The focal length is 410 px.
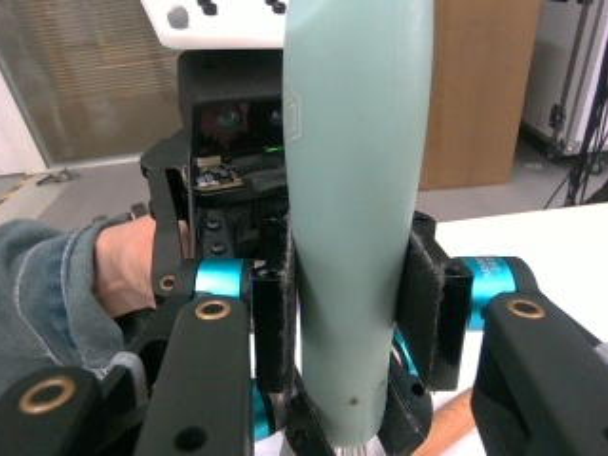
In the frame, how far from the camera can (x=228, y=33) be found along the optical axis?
0.119 meters

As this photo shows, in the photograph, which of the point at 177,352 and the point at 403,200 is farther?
the point at 403,200

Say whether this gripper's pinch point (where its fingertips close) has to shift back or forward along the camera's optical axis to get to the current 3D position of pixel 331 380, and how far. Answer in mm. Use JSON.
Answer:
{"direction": "back", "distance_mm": 18}

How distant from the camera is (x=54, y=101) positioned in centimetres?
238.8

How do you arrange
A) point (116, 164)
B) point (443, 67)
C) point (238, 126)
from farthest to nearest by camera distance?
point (116, 164) → point (443, 67) → point (238, 126)

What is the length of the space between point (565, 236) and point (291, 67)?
526mm

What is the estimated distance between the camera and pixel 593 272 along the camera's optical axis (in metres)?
0.430

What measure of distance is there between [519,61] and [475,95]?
0.192 meters

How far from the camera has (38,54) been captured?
7.402ft

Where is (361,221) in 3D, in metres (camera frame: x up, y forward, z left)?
(0.001, 0.077, -0.011)

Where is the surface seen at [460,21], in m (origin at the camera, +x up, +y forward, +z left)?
(0.751, 1.497, -0.570)

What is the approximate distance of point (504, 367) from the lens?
6.3 centimetres

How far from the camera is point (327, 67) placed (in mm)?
68

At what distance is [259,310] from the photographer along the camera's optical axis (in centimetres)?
7.5

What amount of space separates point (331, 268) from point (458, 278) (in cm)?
2.4

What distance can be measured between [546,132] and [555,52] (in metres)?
0.350

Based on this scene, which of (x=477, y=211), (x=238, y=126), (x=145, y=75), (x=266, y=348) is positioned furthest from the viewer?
(x=145, y=75)

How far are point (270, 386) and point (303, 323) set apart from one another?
19 mm

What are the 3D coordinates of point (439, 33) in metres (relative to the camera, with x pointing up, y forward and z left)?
(0.718, 1.518, -0.501)

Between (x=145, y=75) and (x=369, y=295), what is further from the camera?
(x=145, y=75)

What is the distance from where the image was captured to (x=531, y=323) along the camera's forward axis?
0.064 metres

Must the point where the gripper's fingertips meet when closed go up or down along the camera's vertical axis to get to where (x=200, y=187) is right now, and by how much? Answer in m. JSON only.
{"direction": "up", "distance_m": 0.021}

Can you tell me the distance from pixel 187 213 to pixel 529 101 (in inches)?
88.87

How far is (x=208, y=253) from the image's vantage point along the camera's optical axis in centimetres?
13.7

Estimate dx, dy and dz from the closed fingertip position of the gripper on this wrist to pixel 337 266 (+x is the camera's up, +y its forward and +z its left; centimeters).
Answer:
(-0.1, -3.1, 0.1)

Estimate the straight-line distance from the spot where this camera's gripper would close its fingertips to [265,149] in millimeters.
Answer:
65

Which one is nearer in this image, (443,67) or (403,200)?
(403,200)
